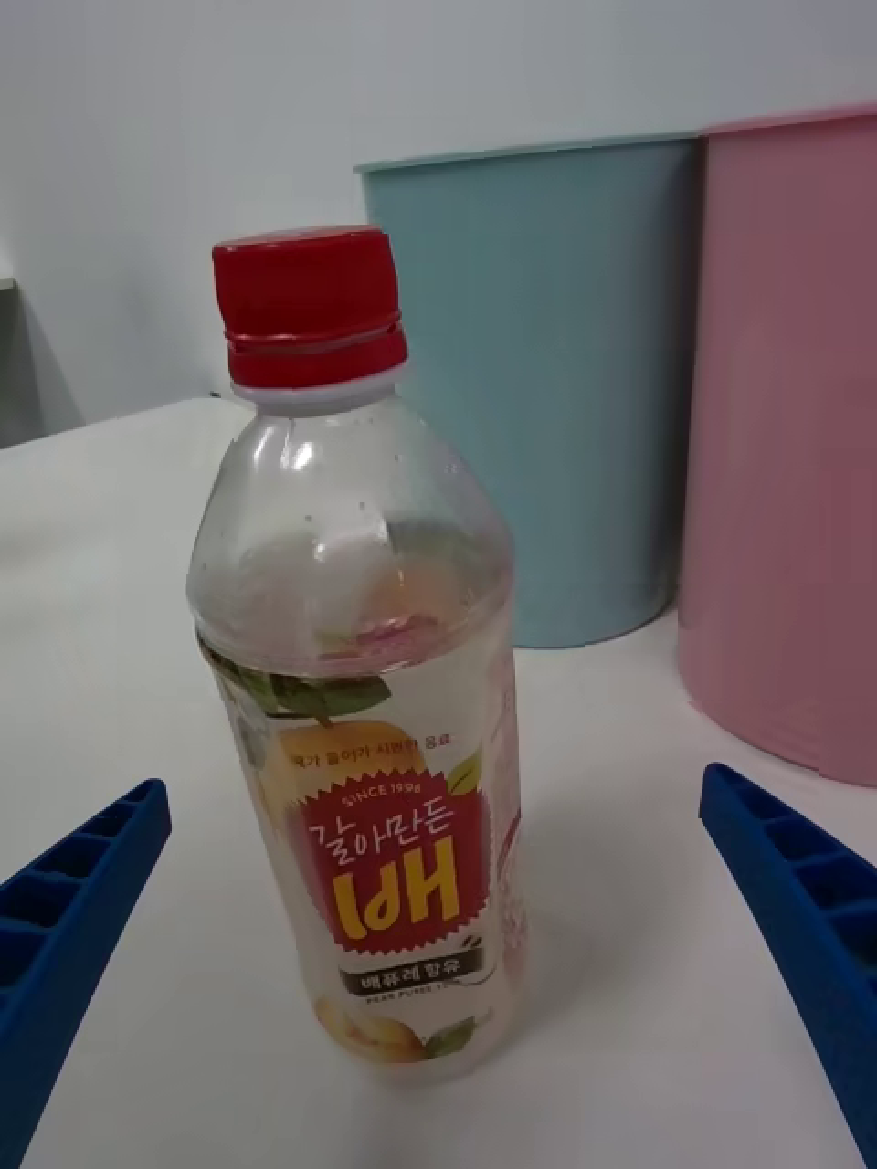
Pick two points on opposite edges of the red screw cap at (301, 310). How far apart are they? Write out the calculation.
Physical size ≈ 2.9 cm
Edges: (223, 321), (396, 297)
Apparent size = √((396 − 223)² + (321 − 297)²) = 175 px
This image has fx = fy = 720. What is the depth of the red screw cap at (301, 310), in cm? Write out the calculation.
Distance = focal length × physical size / apparent size = 720 × 2.9 / 175 = 11.9 cm
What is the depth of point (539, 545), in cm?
32.9
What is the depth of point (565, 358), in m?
0.284
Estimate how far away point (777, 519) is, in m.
0.245
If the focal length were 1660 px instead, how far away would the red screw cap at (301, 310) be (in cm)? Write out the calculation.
Distance = focal length × physical size / apparent size = 1660 × 2.9 / 175 = 27.5 cm
